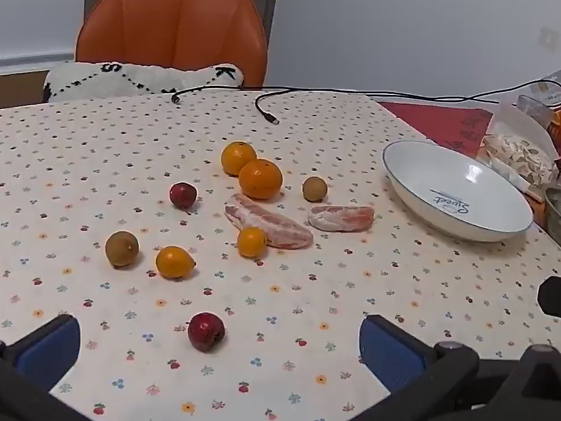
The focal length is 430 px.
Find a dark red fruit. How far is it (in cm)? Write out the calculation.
Position in the image: (206, 332)
Edge pixels: (192, 344), (218, 317)
Size in pixels = sqrt((218 - 192)^2 + (344 - 317)^2) = 37 px
Actual size ≈ 2.5 cm
Depth = focal length * actual size / size in pixels = 430 * 2.5 / 37 = 29.1 cm
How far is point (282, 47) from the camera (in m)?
1.89
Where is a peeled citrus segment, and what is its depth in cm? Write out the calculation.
Position in the image: (272, 228)
Edge pixels: (226, 204), (307, 246)
Size in pixels = sqrt((307 - 226)^2 + (246 - 204)^2) = 91 px
Actual size ≈ 8.5 cm
Depth = focal length * actual size / size in pixels = 430 * 8.5 / 91 = 40.2 cm
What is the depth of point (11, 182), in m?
0.41
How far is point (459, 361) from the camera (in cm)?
8.2
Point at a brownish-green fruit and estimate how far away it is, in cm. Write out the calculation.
Position in the image: (122, 249)
Edge pixels: (120, 230), (124, 268)
Size in pixels = sqrt((124 - 120)^2 + (268 - 230)^2) = 38 px
Actual size ≈ 3.0 cm
Depth = focal length * actual size / size in pixels = 430 * 3.0 / 38 = 33.9 cm
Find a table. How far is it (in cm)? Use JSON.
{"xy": [43, 191], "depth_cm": 40.4}
